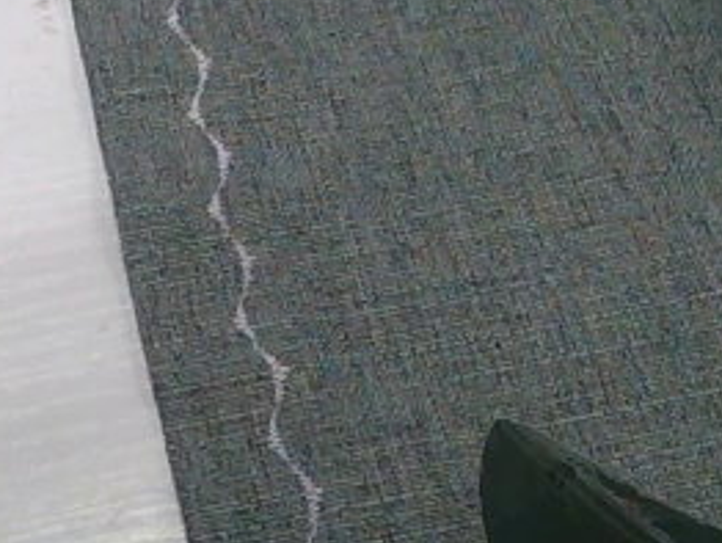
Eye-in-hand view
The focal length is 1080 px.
Estimate the distance between the camera and the stitched placemat @ [486, 144]. 0.211 m
Estimate the distance between the camera and pixel [290, 111]. 0.208 m
Estimate the distance between the camera and pixel [709, 403]. 0.196 m
Estimate the distance between the camera and pixel [547, 6]. 0.225 m
Estimate the distance between the camera and pixel [301, 409]. 0.185 m
Estimate the distance between the camera and pixel [381, 425]. 0.186 m
Pixel [81, 486] — depth? 0.175 m
Work out how far pixel [409, 503] is from the camera's viewpoint. 0.181 m
